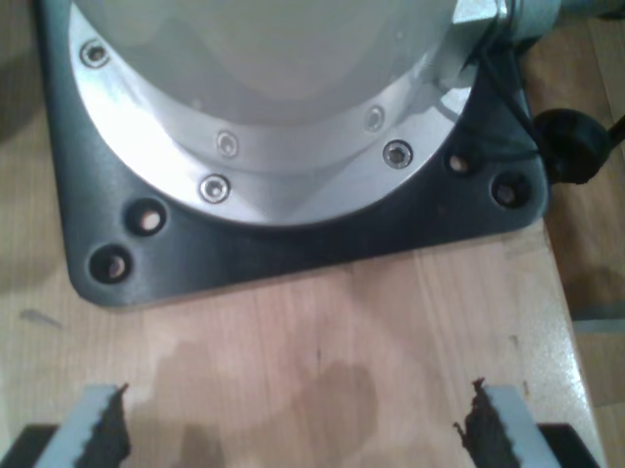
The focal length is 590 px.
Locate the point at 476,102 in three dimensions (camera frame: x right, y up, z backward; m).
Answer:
(0.051, 0.043, -0.188)

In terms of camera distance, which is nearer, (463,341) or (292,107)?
(292,107)

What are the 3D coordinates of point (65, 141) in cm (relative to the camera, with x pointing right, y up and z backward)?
(-7.5, 2.9, -18.2)

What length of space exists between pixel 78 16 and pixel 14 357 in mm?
103

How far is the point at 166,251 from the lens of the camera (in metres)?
0.179

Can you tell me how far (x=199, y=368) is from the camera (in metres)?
0.179

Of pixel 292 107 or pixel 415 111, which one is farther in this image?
pixel 415 111

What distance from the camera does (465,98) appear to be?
0.579ft

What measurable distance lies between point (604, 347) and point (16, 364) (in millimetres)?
908

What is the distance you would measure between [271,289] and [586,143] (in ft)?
0.348

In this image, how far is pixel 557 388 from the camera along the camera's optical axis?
0.181m

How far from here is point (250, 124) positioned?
143 millimetres

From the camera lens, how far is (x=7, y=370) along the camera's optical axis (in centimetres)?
17.7

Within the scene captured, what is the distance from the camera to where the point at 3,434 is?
0.174 m

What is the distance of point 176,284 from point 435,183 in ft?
0.277

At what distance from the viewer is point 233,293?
18.2 cm
